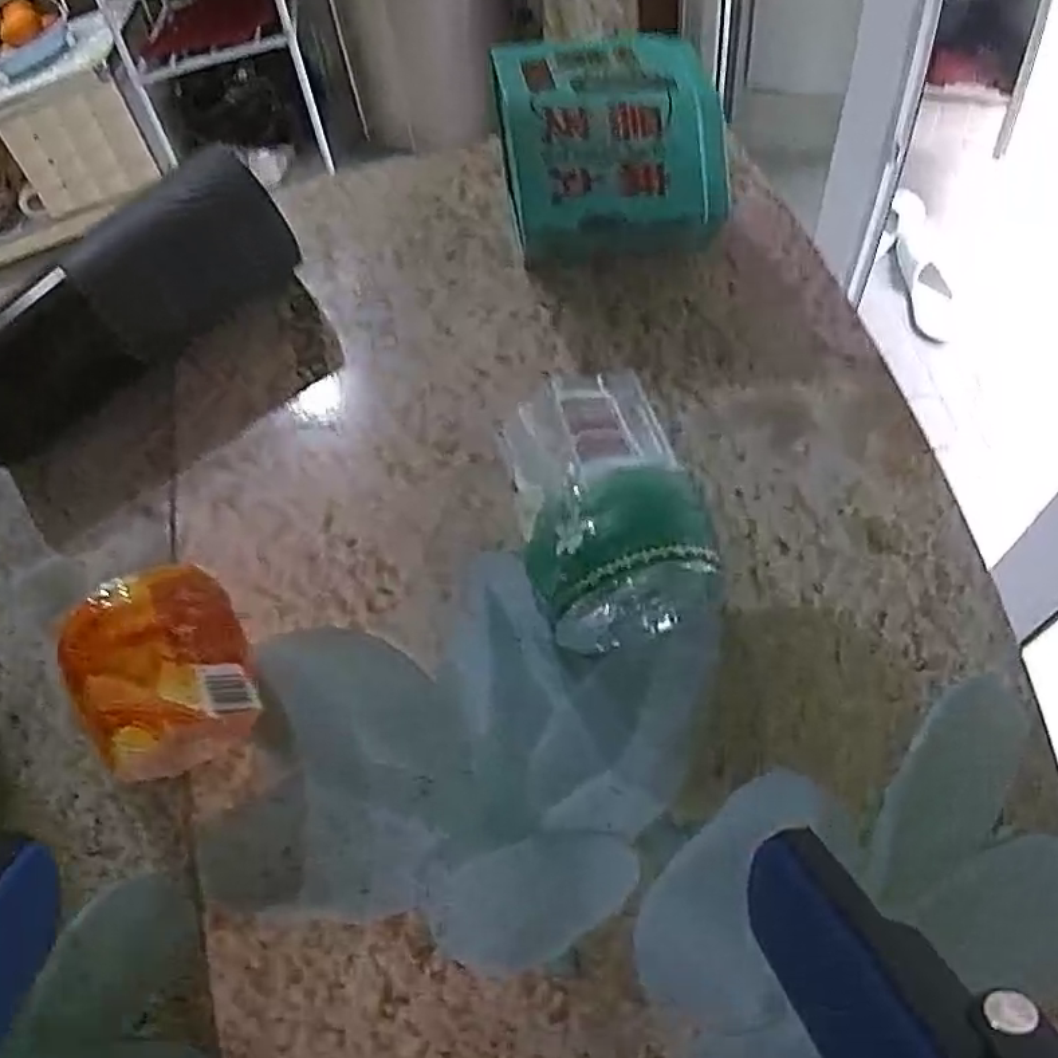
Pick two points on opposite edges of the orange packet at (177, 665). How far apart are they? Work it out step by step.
Real size: about 6.4 cm
Opposite edges: (72, 708), (247, 638)
Apparent size = sqrt((247 - 72)^2 + (708 - 638)^2) = 188 px
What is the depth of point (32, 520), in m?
0.36
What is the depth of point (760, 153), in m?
1.40
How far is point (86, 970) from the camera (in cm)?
26.9
